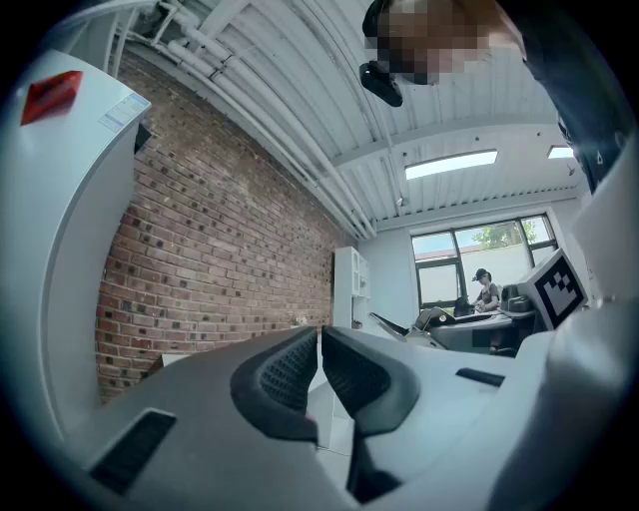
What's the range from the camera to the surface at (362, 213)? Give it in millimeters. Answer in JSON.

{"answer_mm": 2390}

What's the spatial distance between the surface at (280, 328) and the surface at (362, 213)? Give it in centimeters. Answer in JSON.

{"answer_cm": 206.3}

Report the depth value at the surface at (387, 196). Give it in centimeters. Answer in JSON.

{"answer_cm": 255.7}

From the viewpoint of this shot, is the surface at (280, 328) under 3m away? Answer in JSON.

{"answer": true}

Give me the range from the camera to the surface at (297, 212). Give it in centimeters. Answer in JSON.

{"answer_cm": 172.0}

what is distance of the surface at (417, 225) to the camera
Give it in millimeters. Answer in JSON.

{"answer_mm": 2882}

